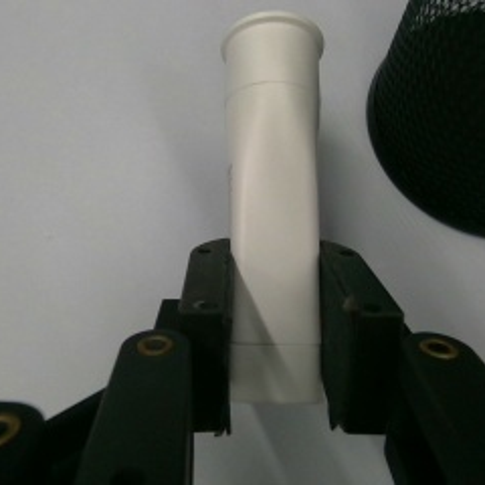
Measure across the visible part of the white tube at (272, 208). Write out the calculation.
True size ≈ 1.8 cm
Edges: (231, 208), (318, 208)
Size in pixels = 318 - 231 = 87 px
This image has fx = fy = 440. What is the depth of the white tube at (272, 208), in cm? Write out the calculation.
Distance from the camera = focal length * true size / size in pixels = 440 * 1.8 / 87 = 9.1 cm
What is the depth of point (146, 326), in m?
0.13
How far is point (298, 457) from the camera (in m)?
0.12
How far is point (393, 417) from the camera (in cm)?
7.3
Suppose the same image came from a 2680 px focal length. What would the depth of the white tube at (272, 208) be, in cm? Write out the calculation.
Distance from the camera = focal length * true size / size in pixels = 2680 * 1.8 / 87 = 55.4 cm
